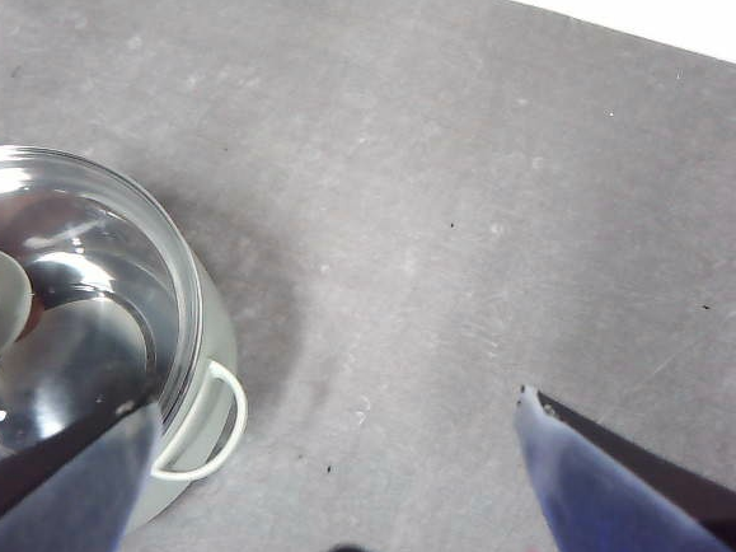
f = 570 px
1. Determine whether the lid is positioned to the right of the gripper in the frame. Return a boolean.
false
